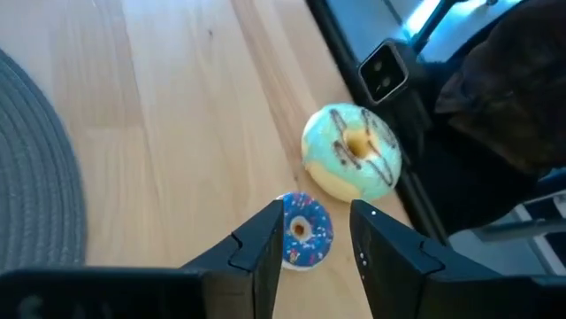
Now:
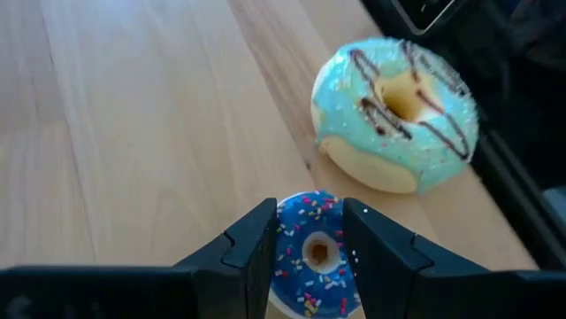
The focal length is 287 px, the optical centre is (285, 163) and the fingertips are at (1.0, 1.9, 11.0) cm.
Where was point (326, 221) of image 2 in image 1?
[306, 211]
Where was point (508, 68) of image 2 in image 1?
[422, 135]
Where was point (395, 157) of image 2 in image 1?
[350, 179]
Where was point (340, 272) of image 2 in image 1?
[311, 240]
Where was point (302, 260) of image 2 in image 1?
[290, 231]
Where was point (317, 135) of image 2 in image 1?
[304, 158]
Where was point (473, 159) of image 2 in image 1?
[395, 187]
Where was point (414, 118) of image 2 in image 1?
[363, 157]
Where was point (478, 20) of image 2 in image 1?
[408, 104]
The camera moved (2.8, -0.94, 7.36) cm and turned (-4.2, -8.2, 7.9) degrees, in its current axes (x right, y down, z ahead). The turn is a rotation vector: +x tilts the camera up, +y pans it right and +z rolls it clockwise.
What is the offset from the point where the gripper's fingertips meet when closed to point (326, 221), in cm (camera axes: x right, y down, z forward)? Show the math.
In image 1: (306, 211)
Lens distortion: small
With the camera's turn undone = (306, 211) rotated by (4.2, 8.2, -7.9) degrees = (353, 184)
Shift in y = 184 − 221 = -37 px
Pixels from centre = 184 − 163 = 21 px
Depth = (focal length × move down − pixels from centre × move ahead) ÷ shift = (287 × (-0.94) − 21 × 7.36) ÷ (-37) = (-269.78 − 154.56) ÷ (-37) = -424.34 ÷ (-37) = 11.5 cm
Right of the camera = (x − centre x) × depth ÷ focal length = (326 − 285) × 11.5 ÷ 287 = 1.6 cm
Down from the camera = (y − centre y) × depth ÷ focal length = (221 − 163) × 11.5 ÷ 287 = 2.3 cm
Offset = (right, down, depth) − fingertips = (1.6, 2.3, 11.5) − (1.0, 1.9, 11.0) = (0.6, 0.4, 0.5) cm
Between the fingers? yes
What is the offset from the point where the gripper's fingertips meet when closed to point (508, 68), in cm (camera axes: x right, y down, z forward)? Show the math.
In image 1: (422, 135)
Lens distortion: small
With the camera's turn undone = (422, 135) rotated by (4.2, 8.2, -7.9) degrees = (471, 87)
Shift in x = 471 − 508 = -37 px
Pixels from centre = 471 − 285 = 186 px
Depth = (focal length × move right − pixels from centre × move ahead) ÷ shift = (287 × 2.8 − 186 × 7.36) ÷ (-37) = (803.6 − 1368.96) ÷ (-37) = -565.36 ÷ (-37) = 15.3 cm
Right of the camera = (x − centre x) × depth ÷ focal length = (508 − 285) × 15.3 ÷ 287 = 11.9 cm
Down from the camera = (y − centre y) × depth ÷ focal length = (68 − 163) × 15.3 ÷ 287 = -5.1 cm
Offset = (right, down, depth) − fingertips = (11.9, -5.1, 15.3) − (1.0, 1.9, 11.0) = (10.9, -7.0, 4.3) cm
Between the fingers? no
